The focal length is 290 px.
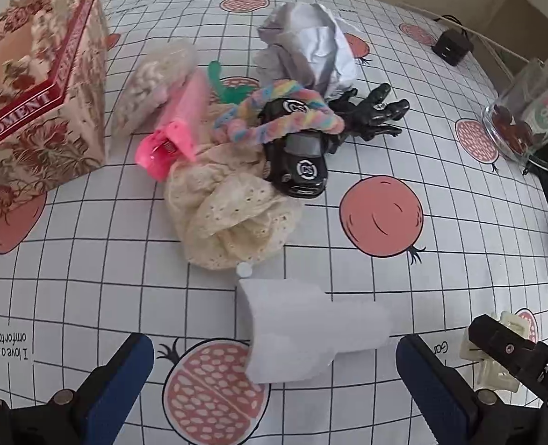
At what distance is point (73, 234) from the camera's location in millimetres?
167

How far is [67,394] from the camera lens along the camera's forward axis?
0.189 feet

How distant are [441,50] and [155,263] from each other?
0.43 meters

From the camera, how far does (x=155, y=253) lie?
16.9 centimetres

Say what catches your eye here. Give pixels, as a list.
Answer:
- floral box [8, 129]

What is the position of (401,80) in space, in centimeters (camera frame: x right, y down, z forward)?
(13.9, -16.0, 26.7)

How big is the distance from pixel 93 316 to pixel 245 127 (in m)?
0.15

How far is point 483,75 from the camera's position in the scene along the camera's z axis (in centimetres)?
32.4

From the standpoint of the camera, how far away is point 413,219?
198mm

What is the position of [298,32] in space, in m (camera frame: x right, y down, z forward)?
(0.015, -0.117, 0.147)

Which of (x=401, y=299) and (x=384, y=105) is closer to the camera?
(x=401, y=299)

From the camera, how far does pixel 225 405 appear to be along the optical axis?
138 millimetres

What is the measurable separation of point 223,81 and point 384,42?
224mm

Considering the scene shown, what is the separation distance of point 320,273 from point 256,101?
114mm

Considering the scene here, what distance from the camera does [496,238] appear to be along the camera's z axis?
0.20 m

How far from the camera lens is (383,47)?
11.47 inches

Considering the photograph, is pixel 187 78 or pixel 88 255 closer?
pixel 88 255

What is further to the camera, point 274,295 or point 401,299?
point 401,299
